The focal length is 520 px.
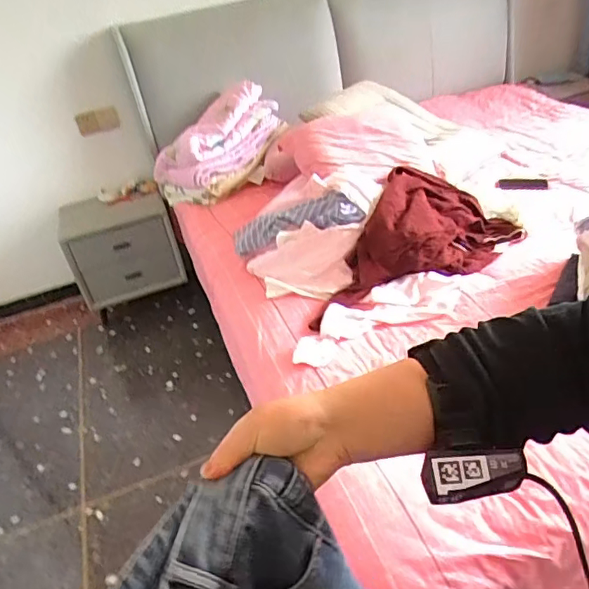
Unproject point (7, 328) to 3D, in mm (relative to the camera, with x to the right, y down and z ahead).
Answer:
(-1234, 147, 2237)

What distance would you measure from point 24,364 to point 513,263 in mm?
1800

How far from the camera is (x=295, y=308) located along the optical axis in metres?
1.270

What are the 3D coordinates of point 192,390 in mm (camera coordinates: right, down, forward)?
(-352, 332, 1802)

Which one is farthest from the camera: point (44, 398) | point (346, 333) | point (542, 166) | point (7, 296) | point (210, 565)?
point (7, 296)

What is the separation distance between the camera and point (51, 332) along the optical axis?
2.164m

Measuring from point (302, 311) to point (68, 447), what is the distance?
0.979 m

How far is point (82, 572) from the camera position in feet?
4.422

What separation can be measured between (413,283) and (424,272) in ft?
0.131

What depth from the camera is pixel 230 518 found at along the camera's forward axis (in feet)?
1.188

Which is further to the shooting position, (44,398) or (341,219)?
(44,398)

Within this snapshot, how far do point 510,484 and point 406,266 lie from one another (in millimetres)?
922

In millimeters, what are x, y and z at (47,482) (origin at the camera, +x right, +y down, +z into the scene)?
(-756, 576, 1593)

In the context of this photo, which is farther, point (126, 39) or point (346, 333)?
point (126, 39)

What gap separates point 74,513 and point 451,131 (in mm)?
1762

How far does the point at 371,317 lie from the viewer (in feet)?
3.912

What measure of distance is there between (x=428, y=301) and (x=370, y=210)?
0.287m

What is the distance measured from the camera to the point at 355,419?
38.7 cm

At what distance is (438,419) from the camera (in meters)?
0.377

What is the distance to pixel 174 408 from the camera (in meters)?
1.755

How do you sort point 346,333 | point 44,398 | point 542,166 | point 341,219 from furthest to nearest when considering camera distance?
point 44,398
point 542,166
point 341,219
point 346,333

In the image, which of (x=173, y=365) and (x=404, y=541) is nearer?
(x=404, y=541)

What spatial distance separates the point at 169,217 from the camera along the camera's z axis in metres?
2.016
